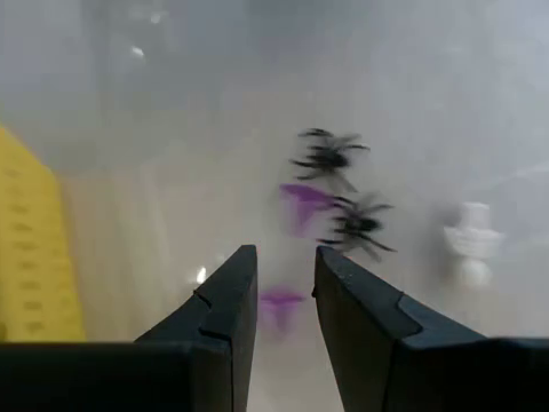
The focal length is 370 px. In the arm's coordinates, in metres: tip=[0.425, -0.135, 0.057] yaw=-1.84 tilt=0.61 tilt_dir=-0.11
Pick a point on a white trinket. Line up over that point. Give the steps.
White trinket: pixel (471, 243)
Where the gripper would land: (297, 277)
Error right in the picture: about 0.071 m
Error up in the picture: about 0.013 m
Picture right, in the arm's axes = (cos(yaw), sin(yaw)) = (cos(-1.84), sin(-1.84)) = (-0.266, -0.964)
Picture up, in the arm's axes = (-sin(yaw), cos(yaw)) = (0.964, -0.266)
Move = error right * picture right + error up * picture up = 0.071 * (-0.266, -0.964) + 0.013 * (0.964, -0.266) = (-0.006, -0.072) m
Goal = tip + move = (0.425, -0.135) + (-0.006, -0.072) = (0.419, -0.207) m
Length of the move = sqrt((-0.006)^2 + (-0.072)^2) = 0.072 m
Lined up already (within 0.02 m)? 0.072 >= 0.02, so no
